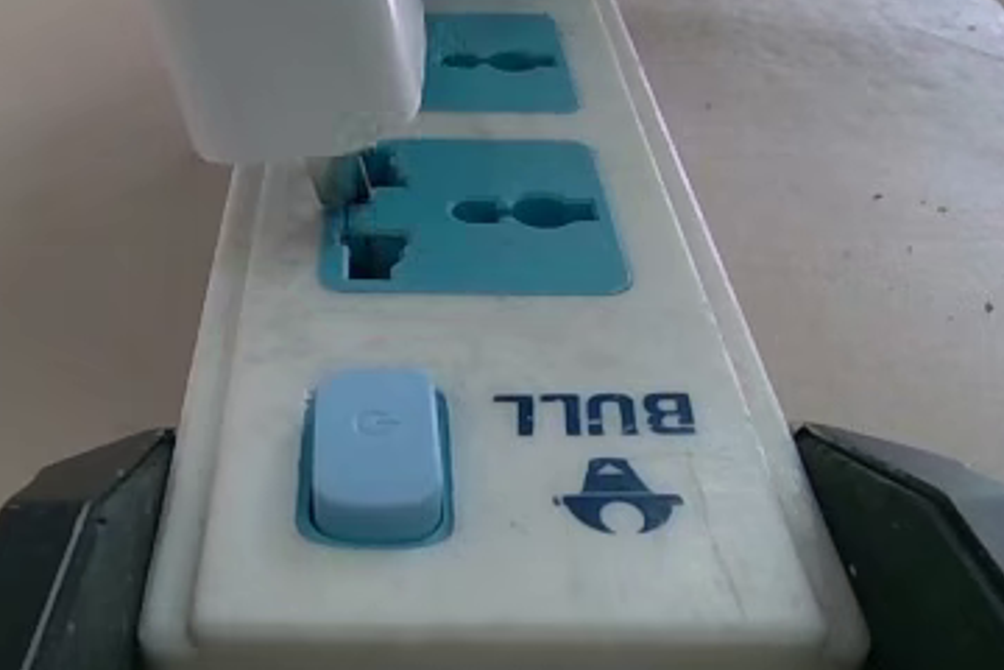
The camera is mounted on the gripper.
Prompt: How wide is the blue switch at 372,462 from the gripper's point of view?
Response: About 12 millimetres.

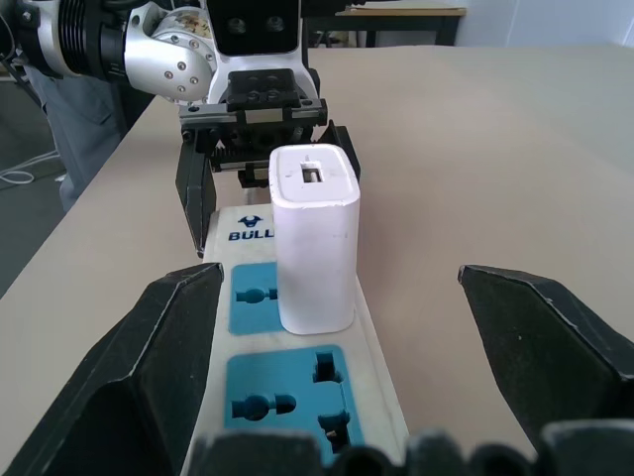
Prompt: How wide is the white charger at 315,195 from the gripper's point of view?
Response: About 22 millimetres.

